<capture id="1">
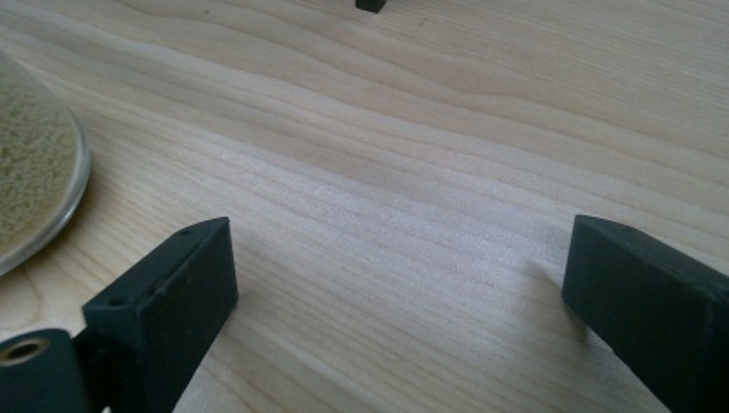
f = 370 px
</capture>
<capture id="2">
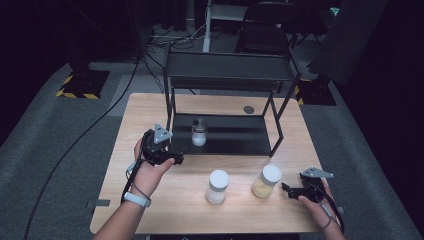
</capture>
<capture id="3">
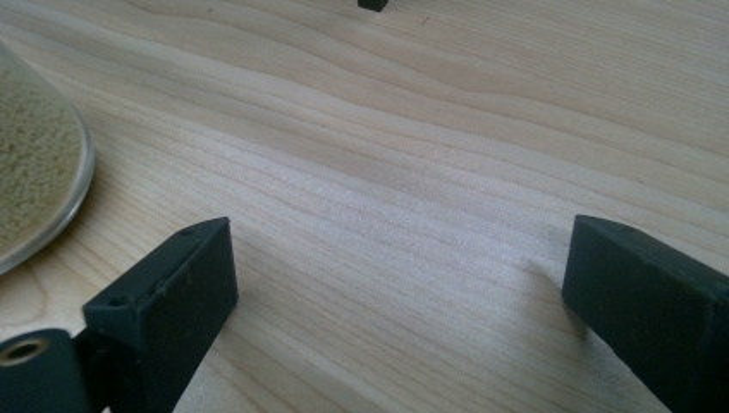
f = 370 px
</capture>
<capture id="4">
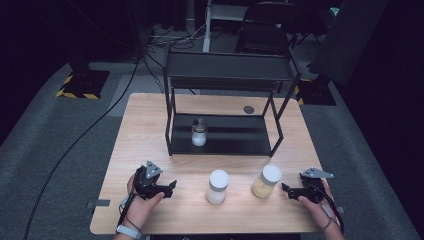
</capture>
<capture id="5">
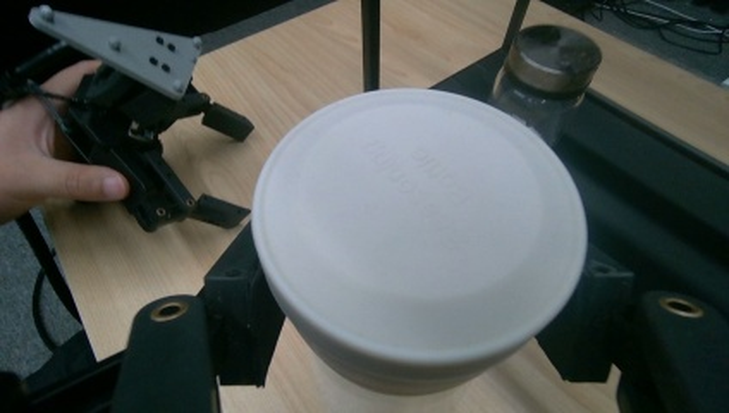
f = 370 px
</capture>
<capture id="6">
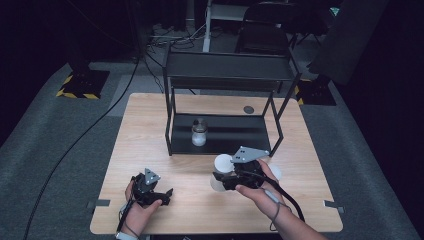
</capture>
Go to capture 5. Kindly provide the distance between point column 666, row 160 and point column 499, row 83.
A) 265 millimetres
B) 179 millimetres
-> B)
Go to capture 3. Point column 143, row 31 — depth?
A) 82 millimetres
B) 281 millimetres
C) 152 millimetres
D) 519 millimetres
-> C)
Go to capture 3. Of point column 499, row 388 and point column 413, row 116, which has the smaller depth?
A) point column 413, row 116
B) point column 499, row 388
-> B)
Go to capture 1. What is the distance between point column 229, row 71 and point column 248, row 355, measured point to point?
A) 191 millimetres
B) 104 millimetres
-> B)
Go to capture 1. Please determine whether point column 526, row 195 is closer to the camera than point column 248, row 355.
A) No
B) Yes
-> A)
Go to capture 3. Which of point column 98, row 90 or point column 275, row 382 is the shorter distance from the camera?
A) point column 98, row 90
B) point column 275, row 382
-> B)
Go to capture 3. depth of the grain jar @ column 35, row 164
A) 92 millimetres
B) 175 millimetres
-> A)
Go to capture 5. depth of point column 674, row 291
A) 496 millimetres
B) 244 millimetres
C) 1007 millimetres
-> B)
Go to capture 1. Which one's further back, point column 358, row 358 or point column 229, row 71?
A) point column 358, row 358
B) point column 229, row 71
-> B)
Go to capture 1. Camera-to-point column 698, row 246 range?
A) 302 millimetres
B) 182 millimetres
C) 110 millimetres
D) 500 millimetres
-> C)
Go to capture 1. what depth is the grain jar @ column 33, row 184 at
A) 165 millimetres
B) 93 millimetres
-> B)
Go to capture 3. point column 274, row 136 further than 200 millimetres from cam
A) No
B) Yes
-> A)
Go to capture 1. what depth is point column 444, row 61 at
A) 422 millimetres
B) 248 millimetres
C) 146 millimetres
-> C)
